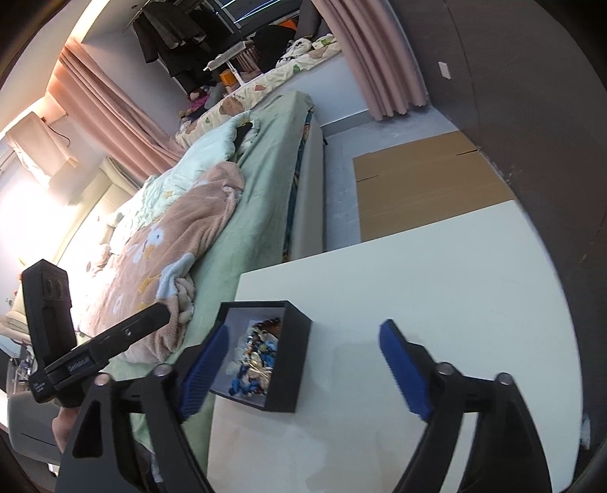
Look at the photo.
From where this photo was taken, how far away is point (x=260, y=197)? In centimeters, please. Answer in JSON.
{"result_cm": 57.2}

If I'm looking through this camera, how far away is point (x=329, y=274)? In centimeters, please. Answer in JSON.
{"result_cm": 31.0}

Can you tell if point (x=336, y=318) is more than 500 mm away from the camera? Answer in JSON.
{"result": false}

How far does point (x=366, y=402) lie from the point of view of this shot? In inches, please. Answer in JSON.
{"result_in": 7.7}

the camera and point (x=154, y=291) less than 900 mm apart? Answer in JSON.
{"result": true}

